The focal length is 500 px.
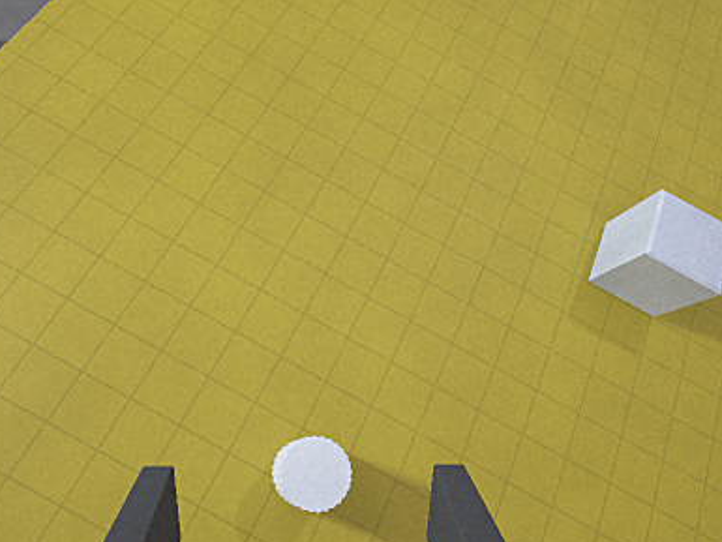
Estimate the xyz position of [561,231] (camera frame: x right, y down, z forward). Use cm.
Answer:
(8.0, -1.5, 21.9)

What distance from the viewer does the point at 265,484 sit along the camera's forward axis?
5.91 inches

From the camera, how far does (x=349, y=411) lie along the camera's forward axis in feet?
0.545

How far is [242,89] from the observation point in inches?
7.91

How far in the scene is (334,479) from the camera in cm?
13.7

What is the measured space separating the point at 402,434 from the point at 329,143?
0.374ft

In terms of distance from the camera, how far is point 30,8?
1.147 metres

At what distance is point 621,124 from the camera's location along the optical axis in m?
0.251

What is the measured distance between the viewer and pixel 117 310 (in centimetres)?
15.6

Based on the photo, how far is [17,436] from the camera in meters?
0.135

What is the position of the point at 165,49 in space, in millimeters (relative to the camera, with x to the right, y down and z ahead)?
(-79, -88, 198)

